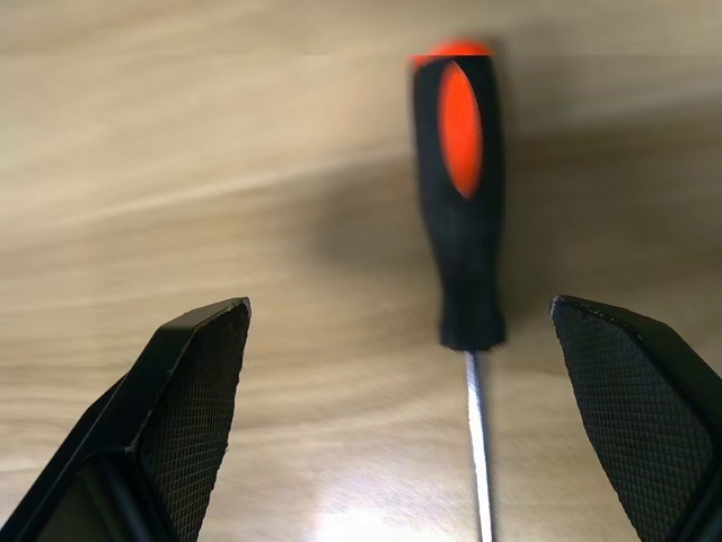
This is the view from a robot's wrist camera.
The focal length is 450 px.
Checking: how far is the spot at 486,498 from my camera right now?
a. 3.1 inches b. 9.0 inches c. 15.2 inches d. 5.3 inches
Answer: d.
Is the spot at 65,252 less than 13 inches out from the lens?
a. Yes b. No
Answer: a.
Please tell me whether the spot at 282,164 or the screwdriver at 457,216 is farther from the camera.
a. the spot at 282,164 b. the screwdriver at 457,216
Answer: a.
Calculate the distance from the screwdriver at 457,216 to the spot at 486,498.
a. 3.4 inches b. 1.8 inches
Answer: a.
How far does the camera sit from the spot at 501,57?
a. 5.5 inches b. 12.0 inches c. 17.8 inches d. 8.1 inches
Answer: a.
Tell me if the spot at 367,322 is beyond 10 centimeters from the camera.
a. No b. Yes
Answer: b.
